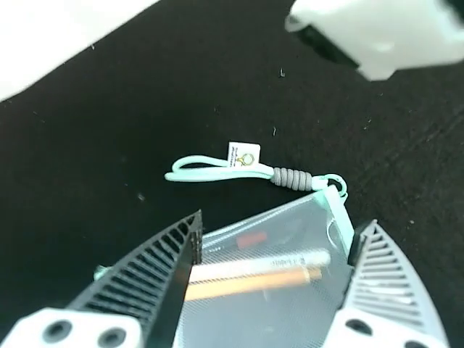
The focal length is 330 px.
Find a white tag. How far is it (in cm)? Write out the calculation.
Pixel: (243, 154)
Edge pixels: (228, 154), (259, 154)
Size in pixels = 259 − 228 = 31 px
Actual size ≈ 3.1 cm
Depth = focal length × actual size ÷ size in pixels = 330 × 3.1 ÷ 31 = 33.0 cm
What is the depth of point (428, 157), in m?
0.27
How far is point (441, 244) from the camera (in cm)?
25.0
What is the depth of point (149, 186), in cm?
33.6
